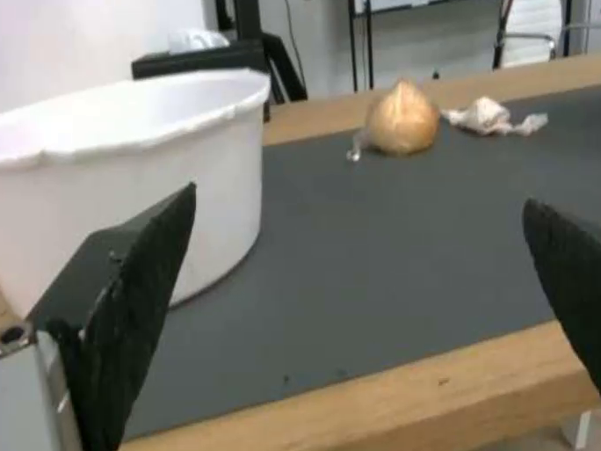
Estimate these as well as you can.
Q: Farther one, the surface at x=5, y=104 or the surface at x=434, y=51?
A: surface at x=434, y=51
Q: How far is the surface at x=190, y=433 to the surface at x=514, y=227 in cm? Just the number.
A: 25.2
Q: Calculate the distance from the surface at x=428, y=268 to the surface at x=545, y=52. I need it in cm. Just the number.
A: 232.9
